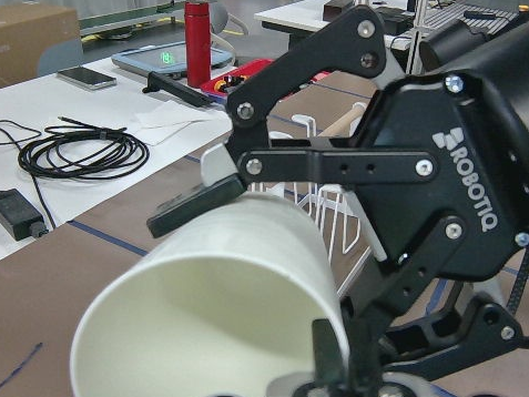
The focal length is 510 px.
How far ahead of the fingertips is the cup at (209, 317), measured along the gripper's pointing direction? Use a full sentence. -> For the fingertips to be even with the cup at (209, 317), the arm must advance 0.048 metres.
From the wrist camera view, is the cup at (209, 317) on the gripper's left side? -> yep
